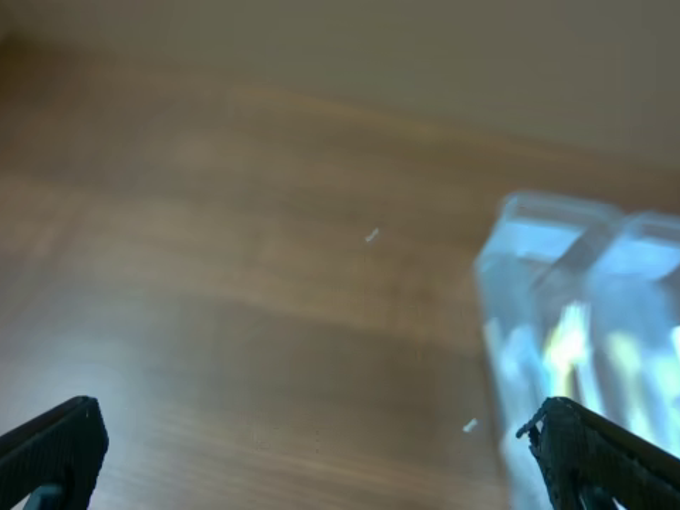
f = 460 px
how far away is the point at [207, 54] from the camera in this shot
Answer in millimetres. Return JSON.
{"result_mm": 663}
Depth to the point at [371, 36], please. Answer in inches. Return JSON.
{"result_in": 24.2}
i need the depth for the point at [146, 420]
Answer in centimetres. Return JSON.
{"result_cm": 38.6}
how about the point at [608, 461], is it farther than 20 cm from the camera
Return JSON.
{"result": false}
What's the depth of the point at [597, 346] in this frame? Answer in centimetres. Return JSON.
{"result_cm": 50.1}
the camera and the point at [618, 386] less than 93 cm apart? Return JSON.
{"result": true}
